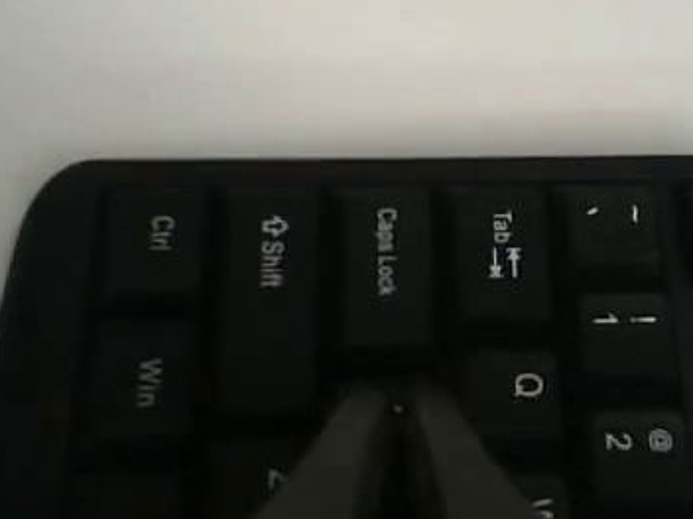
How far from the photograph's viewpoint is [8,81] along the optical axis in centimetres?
18.9

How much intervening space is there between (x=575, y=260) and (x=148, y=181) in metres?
0.072

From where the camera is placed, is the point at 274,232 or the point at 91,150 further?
the point at 91,150

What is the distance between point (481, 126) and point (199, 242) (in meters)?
0.061

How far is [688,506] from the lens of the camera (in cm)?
14.1

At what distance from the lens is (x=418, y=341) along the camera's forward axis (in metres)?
0.150

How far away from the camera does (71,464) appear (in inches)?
5.84

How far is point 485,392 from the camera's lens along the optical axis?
0.147 meters

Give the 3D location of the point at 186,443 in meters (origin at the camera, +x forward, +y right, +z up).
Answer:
(0.146, -0.024, -0.027)

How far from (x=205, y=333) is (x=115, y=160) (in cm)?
3.7

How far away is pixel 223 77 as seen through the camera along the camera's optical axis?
189 millimetres

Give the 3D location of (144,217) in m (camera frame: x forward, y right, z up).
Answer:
(0.160, -0.033, 0.007)

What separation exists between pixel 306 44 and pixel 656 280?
0.083 meters

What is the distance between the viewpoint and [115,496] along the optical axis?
5.69 inches

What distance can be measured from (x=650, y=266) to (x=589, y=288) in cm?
1.1

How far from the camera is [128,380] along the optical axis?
0.493 ft

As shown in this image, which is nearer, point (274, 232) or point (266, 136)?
point (274, 232)

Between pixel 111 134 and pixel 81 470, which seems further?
pixel 111 134

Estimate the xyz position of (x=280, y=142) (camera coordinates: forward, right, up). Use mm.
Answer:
(184, -12, 22)

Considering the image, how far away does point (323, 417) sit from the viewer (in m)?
0.147

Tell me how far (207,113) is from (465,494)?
0.116m
